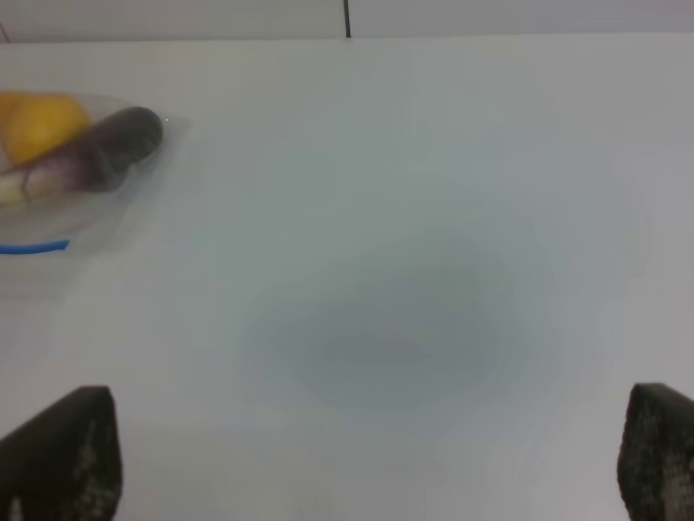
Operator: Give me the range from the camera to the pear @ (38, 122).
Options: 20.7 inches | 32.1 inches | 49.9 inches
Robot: 20.7 inches
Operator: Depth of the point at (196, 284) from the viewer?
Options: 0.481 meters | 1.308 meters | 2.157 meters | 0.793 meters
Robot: 0.481 meters
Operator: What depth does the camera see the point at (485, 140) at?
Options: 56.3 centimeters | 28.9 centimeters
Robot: 56.3 centimeters
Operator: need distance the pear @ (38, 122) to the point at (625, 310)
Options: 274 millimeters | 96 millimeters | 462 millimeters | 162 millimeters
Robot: 462 millimeters
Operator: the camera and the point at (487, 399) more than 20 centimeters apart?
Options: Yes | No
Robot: Yes
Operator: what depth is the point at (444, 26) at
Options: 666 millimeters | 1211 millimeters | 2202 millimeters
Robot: 666 millimeters
